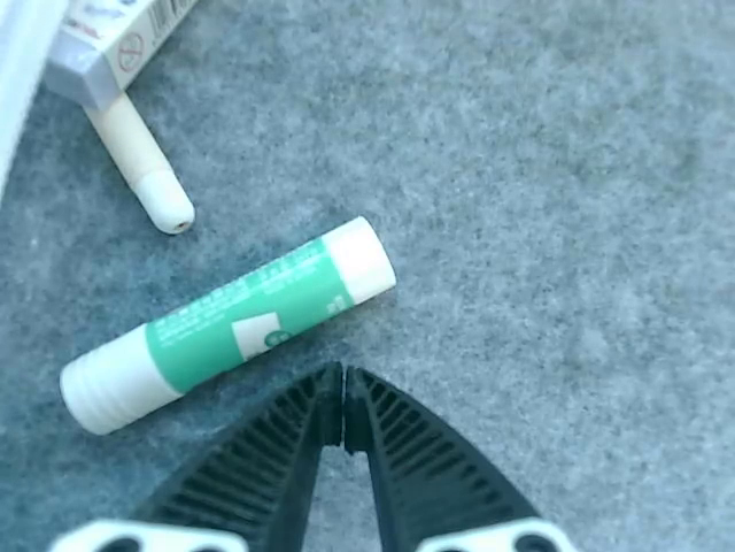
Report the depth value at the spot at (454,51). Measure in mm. Maybe 152 mm.
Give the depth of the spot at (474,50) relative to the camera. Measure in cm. It's about 15.2 cm away.
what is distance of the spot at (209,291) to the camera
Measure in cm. 14.1 cm from the camera.
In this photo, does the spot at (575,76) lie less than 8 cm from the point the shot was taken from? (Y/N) N
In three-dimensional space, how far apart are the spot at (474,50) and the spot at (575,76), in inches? 1.2 in or so.
